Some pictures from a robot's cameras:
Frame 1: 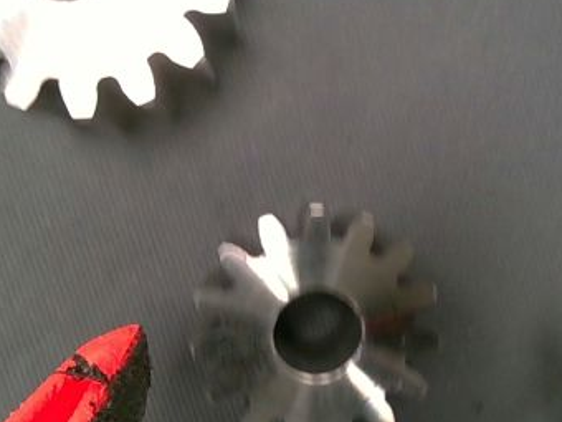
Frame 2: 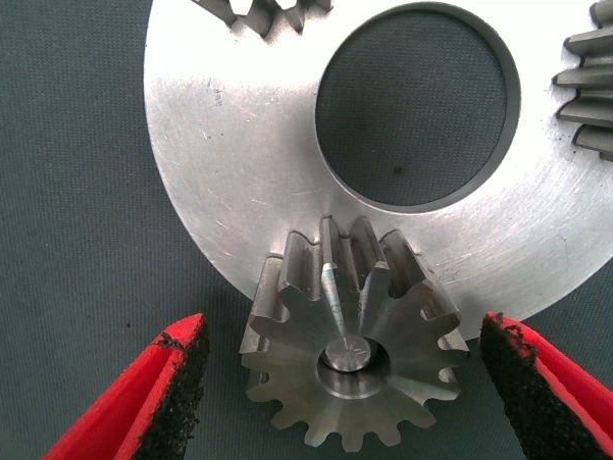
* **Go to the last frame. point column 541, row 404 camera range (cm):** 7.3
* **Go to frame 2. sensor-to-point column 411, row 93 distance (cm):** 9.9
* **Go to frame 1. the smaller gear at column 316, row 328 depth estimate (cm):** 11.9
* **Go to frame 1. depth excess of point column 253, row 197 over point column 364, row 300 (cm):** 2.1
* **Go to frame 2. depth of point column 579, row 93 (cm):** 8.9
